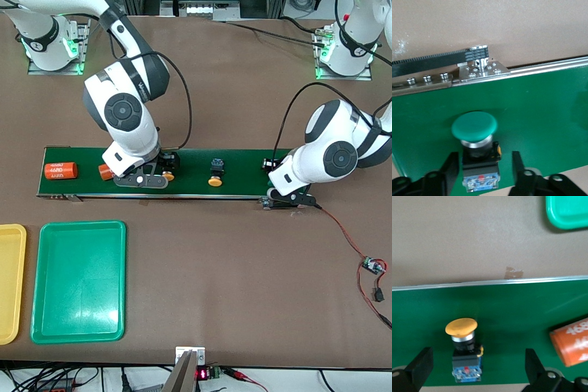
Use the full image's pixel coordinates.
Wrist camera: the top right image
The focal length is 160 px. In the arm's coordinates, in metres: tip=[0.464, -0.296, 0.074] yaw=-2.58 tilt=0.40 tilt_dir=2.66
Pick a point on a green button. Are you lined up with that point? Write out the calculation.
Green button: pixel (475, 139)
Where the gripper would land: (485, 159)
Error right in the image ≈ -0.008 m
Error up in the image ≈ 0.037 m
Image right, in the arm's axes = (cos(yaw), sin(yaw)) = (cos(-2.58), sin(-2.58)) = (-0.846, -0.533)
Image up, in the arm's axes = (-sin(yaw), cos(yaw)) = (0.533, -0.846)
Move = error right × image right + error up × image up = -0.008 × (-0.846, -0.533) + 0.037 × (0.533, -0.846) = (0.026, -0.027) m
New position = tip + move = (0.464, -0.296) + (0.026, -0.027) = (0.490, -0.323) m
Distance to move = √(0.026² + (-0.027)²) = 0.037 m
Lined up (within 0.02 m)? 0.037 ≥ 0.02, so no
